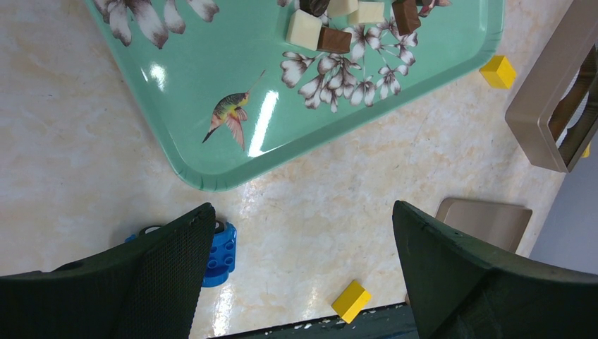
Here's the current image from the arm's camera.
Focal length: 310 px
Prompt: If the gripper travels 8 centimeters the way it's pointing, do its fingertips pass the point level with the cream cube seen at <302, 34>?
1. Yes 2. No
Response: 2

Prompt: Is the yellow block seen at <348, 305> to the left or right of the gripper in the image?
1. left 2. right
Response: 2

Prompt: versus the cream cube seen at <302, 34>, is the yellow block seen at <348, 305> farther or closer in camera depth?
1. farther 2. closer
Response: 1

Prompt: To get the cream cube seen at <302, 34> to the yellow block seen at <348, 305>, which way does it have to go in the frame: down or up?
1. up 2. down
Response: 2

